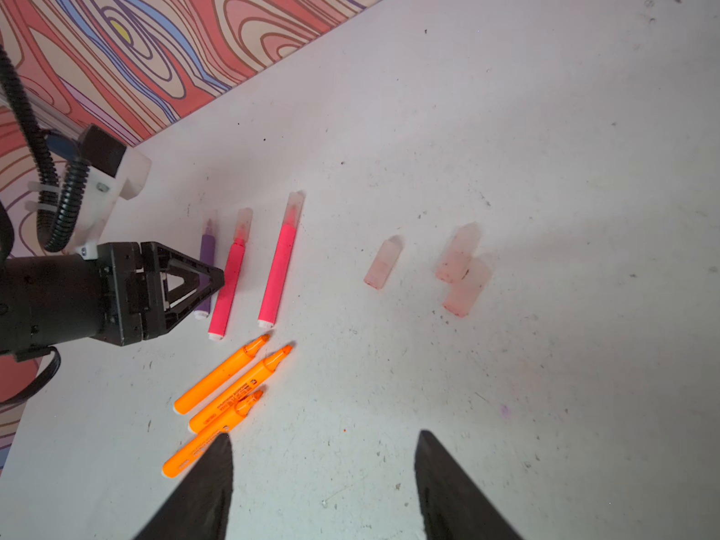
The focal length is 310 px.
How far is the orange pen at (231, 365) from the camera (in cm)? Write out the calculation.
Actual span ≈ 11.9 cm
Edges: (175, 411), (269, 335)
Span in the image = √((269 − 175)² + (411 − 335)²) = 121 px
Distance from the camera = focal length × actual span ÷ span in the image = 310 × 11.9 ÷ 121 = 30.5 cm
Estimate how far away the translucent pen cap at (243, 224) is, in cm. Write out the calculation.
Actual span ≈ 4.3 cm
Edges: (240, 243), (246, 208)
Span in the image = √((246 − 240)² + (243 − 208)²) = 36 px
Distance from the camera = focal length × actual span ÷ span in the image = 310 × 4.3 ÷ 36 = 37.0 cm
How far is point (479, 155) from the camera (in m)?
0.245
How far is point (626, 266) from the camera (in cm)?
17.6
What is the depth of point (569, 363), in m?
0.174
